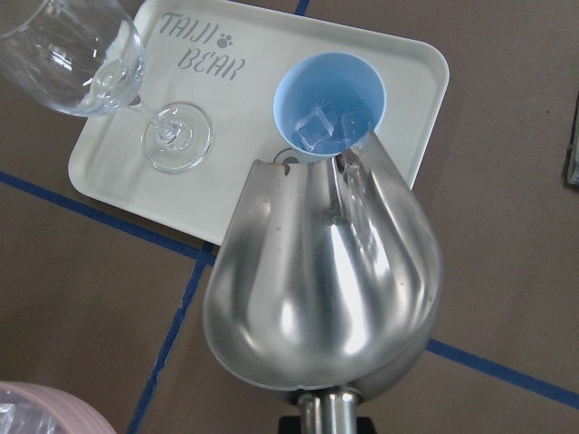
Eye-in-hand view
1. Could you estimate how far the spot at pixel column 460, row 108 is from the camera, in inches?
13.8 inches
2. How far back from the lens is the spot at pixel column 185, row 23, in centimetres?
42.0 centimetres
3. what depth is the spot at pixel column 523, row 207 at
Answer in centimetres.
32.5 centimetres
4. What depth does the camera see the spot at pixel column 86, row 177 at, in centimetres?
40.1 centimetres
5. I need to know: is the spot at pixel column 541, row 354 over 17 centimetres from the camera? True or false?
true
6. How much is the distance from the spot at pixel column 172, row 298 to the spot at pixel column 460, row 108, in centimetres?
29.4 centimetres
